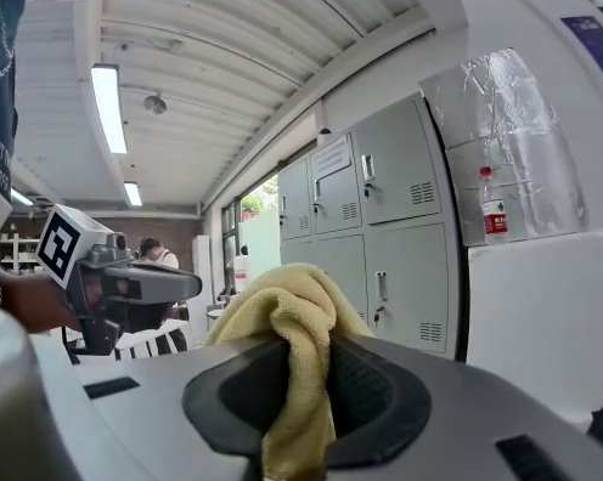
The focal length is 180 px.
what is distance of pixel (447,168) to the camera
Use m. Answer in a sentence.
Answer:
I'd estimate 0.48 meters.
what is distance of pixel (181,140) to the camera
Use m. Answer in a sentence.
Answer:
I'd estimate 2.11 meters.
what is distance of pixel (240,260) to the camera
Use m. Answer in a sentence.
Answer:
I'd estimate 2.29 meters.
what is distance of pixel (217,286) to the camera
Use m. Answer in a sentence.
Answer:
I'd estimate 4.18 meters.
